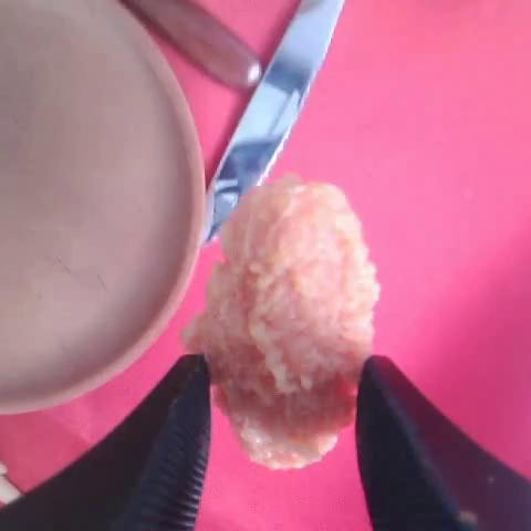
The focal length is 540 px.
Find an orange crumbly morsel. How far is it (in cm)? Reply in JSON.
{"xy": [289, 300], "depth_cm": 10.3}
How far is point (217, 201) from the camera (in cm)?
18.8
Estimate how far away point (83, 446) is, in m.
0.21
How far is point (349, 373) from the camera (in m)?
0.11
